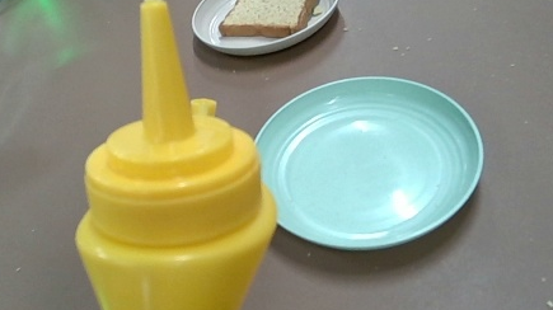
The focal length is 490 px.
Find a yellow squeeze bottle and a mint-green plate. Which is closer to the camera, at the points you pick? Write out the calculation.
Yellow squeeze bottle: at (177, 226), depth ≈ 9.3 cm
Mint-green plate: at (371, 160), depth ≈ 44.7 cm
Compare the depths: 9.3 < 44.7
Closer: yellow squeeze bottle
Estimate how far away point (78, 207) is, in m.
0.514
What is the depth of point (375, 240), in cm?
37.6
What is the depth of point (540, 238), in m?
0.362
